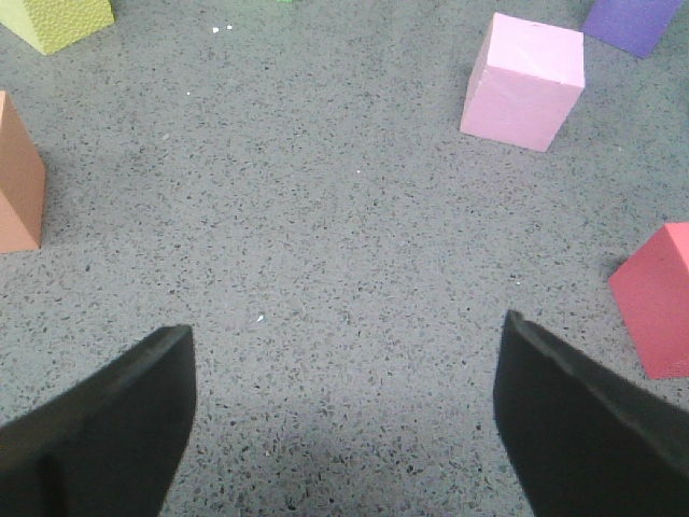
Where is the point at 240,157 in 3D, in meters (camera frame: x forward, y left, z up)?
(0.346, 0.069, 0.050)

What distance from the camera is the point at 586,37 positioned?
46.6cm

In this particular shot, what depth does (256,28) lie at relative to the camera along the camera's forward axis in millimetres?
426

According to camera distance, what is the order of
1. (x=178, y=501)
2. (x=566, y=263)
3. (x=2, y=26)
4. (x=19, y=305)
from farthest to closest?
(x=2, y=26), (x=566, y=263), (x=19, y=305), (x=178, y=501)

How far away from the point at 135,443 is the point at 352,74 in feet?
1.18

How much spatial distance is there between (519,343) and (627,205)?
30.1 centimetres

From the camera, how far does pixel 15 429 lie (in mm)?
69

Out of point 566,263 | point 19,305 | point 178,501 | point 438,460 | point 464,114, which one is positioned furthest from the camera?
point 464,114

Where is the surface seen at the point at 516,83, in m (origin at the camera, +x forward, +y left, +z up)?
(0.338, -0.109, 0.096)

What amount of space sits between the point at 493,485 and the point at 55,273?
9.76 inches

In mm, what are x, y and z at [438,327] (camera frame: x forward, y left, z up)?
(291, -51, -52)

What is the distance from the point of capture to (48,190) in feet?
1.04

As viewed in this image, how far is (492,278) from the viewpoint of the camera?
31.4 cm

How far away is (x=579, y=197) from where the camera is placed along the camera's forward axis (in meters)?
0.36

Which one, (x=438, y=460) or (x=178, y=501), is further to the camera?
(x=438, y=460)

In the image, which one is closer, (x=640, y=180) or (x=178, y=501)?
(x=178, y=501)

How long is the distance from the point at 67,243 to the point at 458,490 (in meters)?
0.24

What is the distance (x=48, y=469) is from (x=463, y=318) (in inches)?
10.01

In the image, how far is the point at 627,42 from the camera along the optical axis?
0.45m

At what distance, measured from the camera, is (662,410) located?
0.244 ft

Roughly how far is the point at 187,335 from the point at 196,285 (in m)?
0.19

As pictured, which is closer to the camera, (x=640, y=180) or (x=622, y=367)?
(x=622, y=367)

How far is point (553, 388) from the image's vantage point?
0.09 meters
